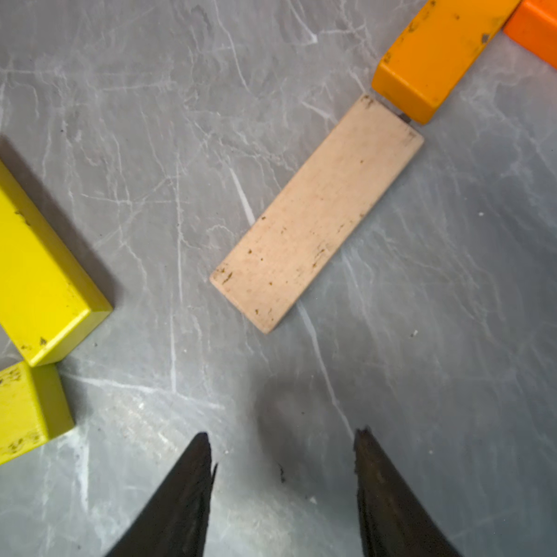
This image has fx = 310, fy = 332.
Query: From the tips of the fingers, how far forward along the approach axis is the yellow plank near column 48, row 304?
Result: 3.6 centimeters
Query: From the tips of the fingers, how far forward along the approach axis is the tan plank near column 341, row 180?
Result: 5.8 centimeters
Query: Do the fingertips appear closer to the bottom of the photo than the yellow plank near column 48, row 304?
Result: yep
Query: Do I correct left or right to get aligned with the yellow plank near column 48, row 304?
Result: left
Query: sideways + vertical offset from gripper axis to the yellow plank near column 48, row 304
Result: 8.9 centimeters to the left, 2.6 centimeters up
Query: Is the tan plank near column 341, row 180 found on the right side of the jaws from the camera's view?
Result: yep
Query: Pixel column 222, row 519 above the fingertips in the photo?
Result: nope
